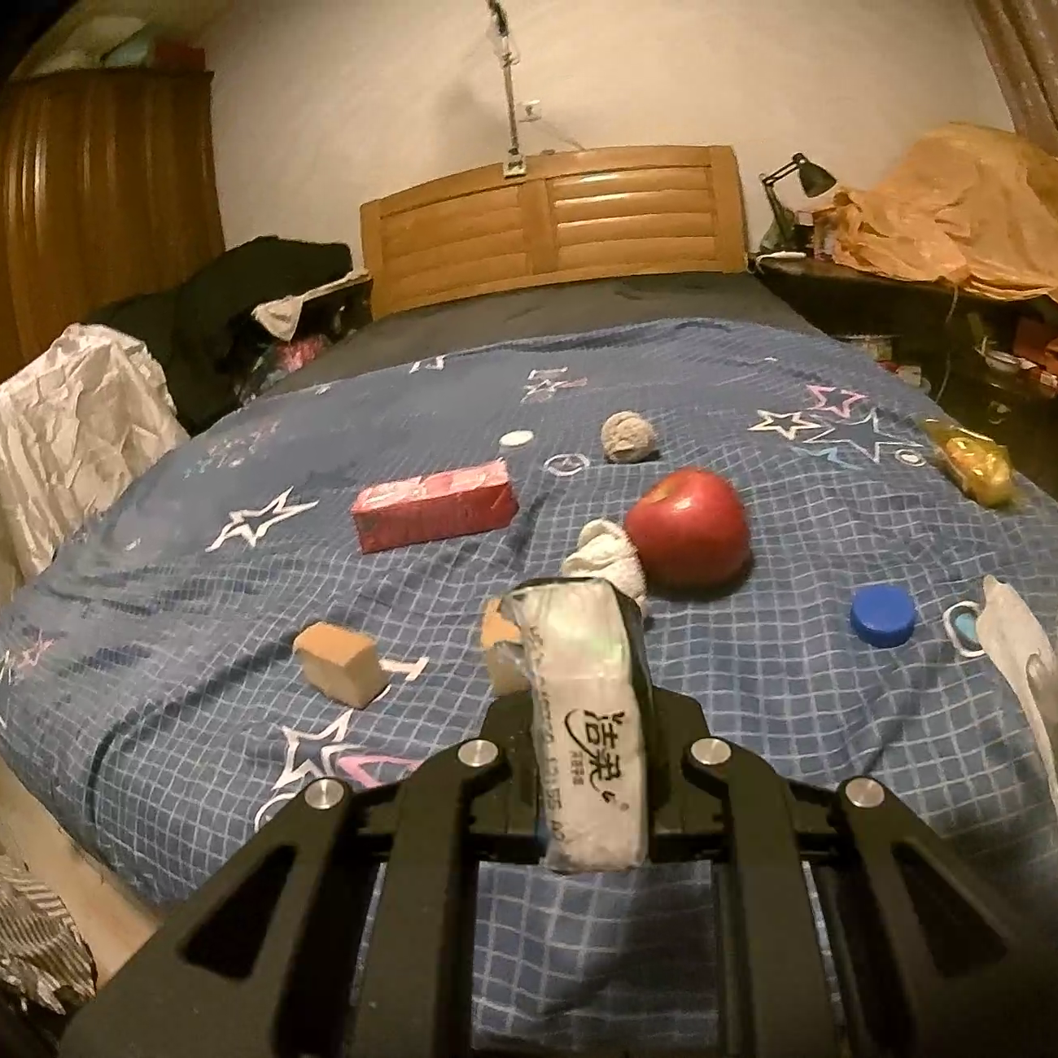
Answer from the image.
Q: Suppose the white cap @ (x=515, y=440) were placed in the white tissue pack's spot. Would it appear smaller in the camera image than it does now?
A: no
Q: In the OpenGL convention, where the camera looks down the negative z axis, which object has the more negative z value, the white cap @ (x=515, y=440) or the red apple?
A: the white cap
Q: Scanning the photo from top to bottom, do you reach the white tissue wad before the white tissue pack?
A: yes
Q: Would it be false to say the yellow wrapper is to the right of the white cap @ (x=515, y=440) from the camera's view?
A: no
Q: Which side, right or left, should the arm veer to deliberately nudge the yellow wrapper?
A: right
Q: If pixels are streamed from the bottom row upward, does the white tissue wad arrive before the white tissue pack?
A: no
